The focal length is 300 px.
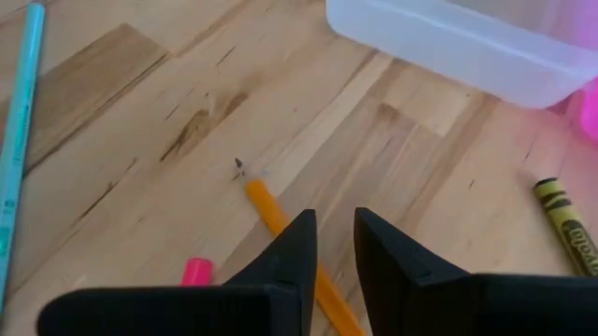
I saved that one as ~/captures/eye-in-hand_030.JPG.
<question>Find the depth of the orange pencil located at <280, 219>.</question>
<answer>Around 119mm</answer>
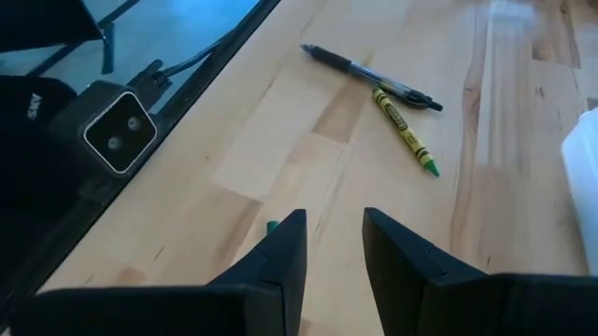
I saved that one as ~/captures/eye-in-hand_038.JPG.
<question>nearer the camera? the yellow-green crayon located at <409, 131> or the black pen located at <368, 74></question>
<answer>The yellow-green crayon</answer>
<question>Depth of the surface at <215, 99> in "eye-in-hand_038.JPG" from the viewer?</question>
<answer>Around 254mm</answer>
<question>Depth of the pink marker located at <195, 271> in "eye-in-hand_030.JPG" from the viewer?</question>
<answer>Around 108mm</answer>
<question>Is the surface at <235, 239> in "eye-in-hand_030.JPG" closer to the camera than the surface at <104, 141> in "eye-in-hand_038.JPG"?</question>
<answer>Yep</answer>
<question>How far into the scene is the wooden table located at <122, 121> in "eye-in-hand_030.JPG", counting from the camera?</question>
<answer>Around 136mm</answer>
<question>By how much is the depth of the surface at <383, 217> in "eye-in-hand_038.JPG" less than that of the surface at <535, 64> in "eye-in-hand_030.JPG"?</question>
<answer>28mm</answer>
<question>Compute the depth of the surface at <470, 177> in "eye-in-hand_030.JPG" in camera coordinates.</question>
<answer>Around 135mm</answer>
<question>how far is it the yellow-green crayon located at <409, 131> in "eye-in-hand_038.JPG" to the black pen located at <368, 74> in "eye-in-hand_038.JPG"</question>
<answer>Around 69mm</answer>
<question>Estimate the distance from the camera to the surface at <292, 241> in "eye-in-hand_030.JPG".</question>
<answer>Around 78mm</answer>
